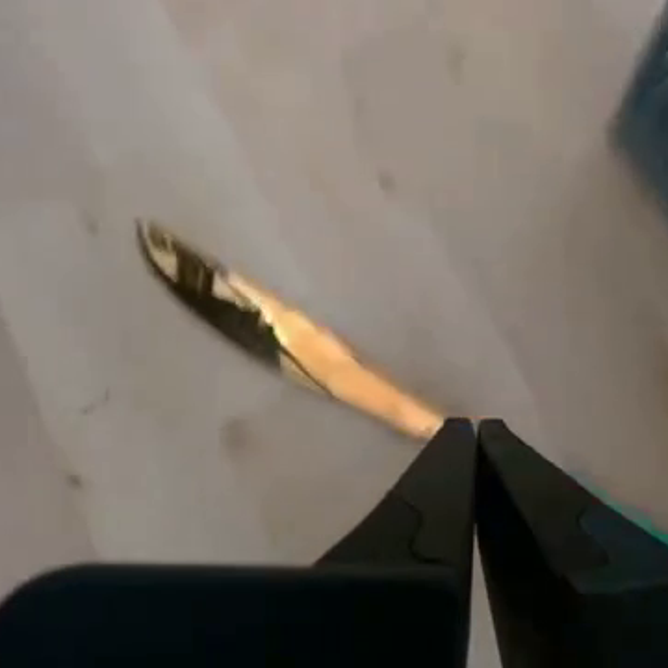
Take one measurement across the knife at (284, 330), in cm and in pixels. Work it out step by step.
Real size: about 2.0 cm
Opposite edges: (264, 363), (298, 309)
Apparent size = sqrt((298 - 264)^2 + (363 - 309)^2) = 64 px
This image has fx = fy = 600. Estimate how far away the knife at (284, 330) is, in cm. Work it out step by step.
Depth = focal length * real size / apparent size = 600 * 2.0 / 64 = 18.8 cm
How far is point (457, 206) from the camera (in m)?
0.206
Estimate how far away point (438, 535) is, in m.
0.063
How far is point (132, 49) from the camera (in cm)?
21.9
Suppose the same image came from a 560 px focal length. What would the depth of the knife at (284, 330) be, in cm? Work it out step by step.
Depth = focal length * real size / apparent size = 560 * 2.0 / 64 = 17.5 cm
